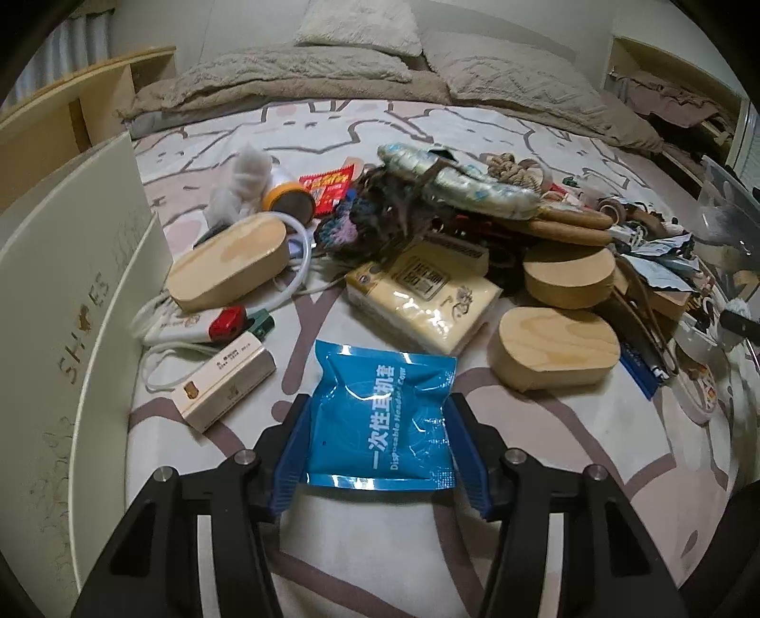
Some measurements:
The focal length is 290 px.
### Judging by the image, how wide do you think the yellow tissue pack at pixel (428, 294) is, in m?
Close to 0.061 m.

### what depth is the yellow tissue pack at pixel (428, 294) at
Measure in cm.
Depth: 15.0 cm.

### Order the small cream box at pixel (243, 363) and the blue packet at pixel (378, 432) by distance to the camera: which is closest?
Should be the blue packet.

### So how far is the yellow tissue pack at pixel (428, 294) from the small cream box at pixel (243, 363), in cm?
Just about 10.0 cm.

